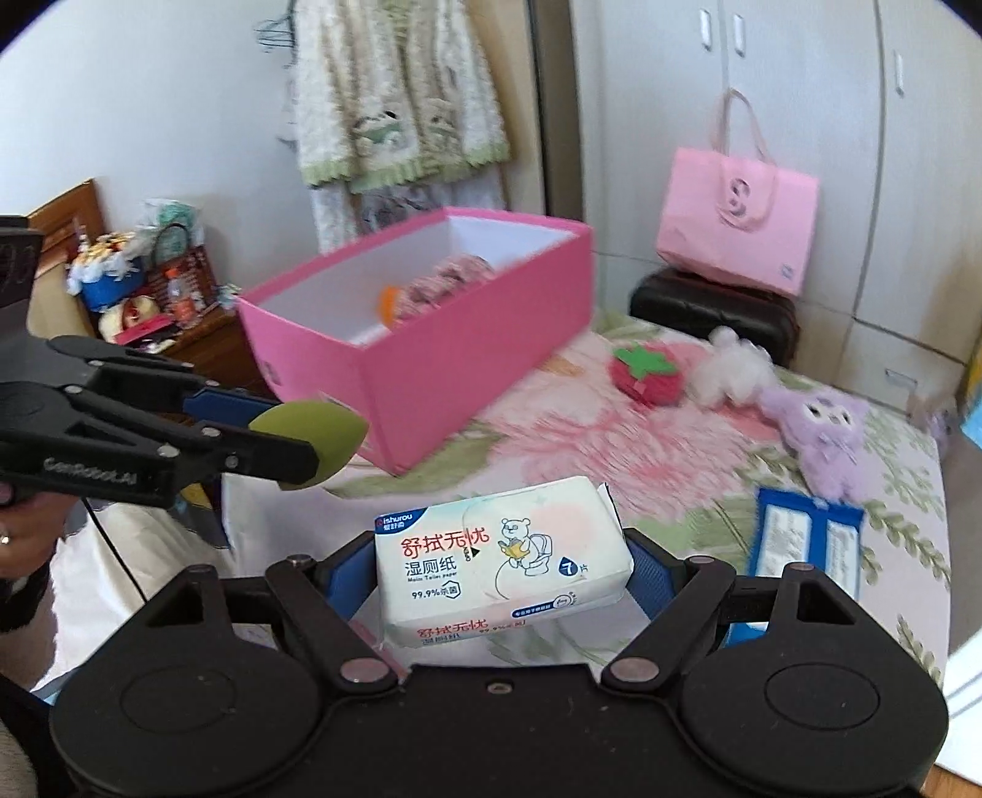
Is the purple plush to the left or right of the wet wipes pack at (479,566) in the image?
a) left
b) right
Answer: b
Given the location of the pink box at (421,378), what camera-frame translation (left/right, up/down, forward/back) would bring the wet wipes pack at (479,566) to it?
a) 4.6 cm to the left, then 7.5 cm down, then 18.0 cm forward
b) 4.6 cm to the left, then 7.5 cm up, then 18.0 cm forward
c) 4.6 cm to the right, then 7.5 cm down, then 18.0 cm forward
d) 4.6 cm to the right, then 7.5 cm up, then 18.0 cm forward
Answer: b
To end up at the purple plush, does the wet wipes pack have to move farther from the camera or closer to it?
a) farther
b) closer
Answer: a
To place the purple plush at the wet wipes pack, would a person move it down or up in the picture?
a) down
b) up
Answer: a
